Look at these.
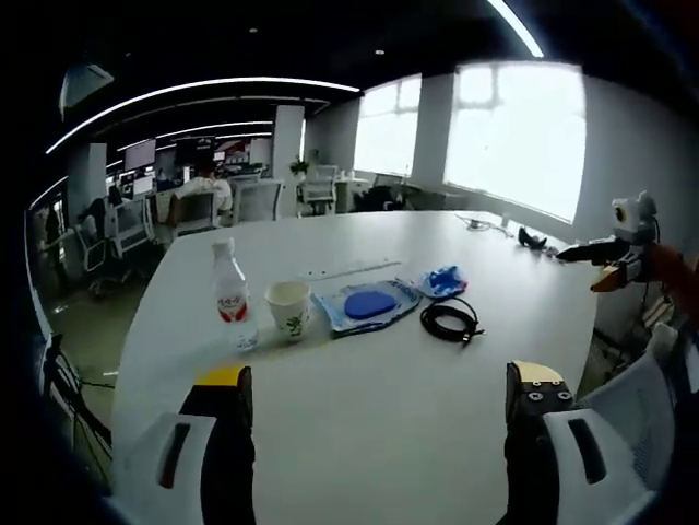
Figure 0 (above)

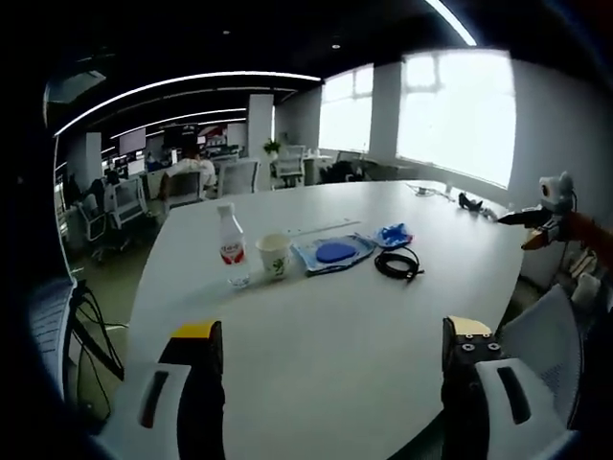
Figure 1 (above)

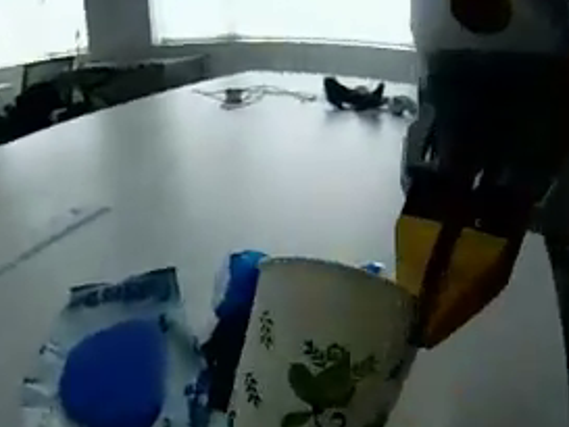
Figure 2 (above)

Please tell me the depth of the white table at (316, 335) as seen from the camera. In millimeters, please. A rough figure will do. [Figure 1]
302
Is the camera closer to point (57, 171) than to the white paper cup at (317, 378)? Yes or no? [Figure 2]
no
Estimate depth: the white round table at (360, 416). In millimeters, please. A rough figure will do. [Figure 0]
246
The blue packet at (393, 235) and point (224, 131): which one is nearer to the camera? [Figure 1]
blue packet at (393, 235)
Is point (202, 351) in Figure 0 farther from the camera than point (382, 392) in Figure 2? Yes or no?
yes
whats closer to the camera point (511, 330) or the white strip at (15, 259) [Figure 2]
point (511, 330)
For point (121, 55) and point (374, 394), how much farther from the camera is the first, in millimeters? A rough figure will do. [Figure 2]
2745
